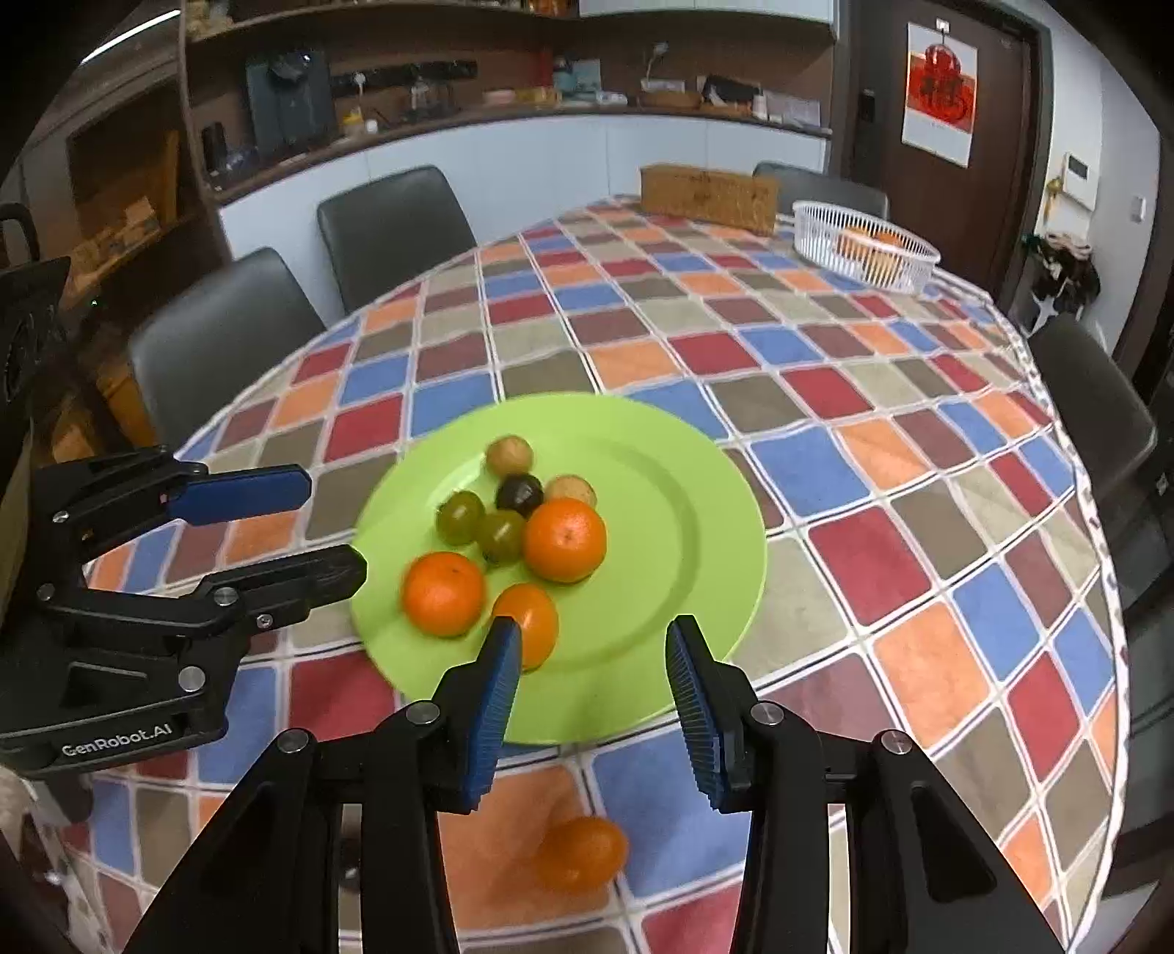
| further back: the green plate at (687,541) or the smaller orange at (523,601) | The green plate |
